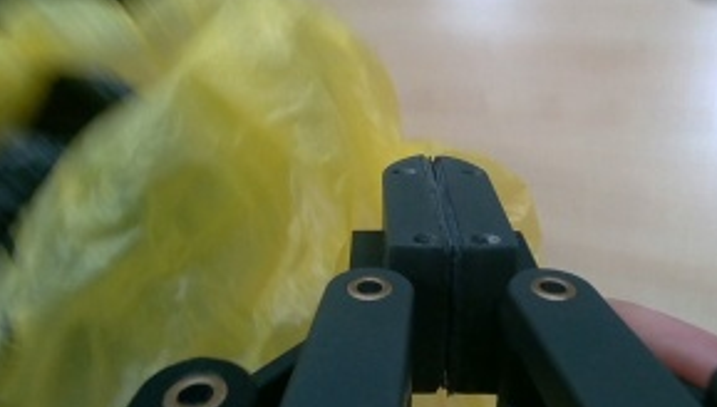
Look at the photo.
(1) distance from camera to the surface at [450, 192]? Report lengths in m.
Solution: 0.097 m
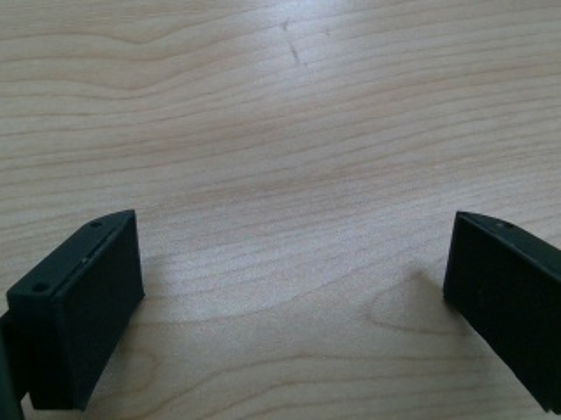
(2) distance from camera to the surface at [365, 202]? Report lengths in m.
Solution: 0.138 m
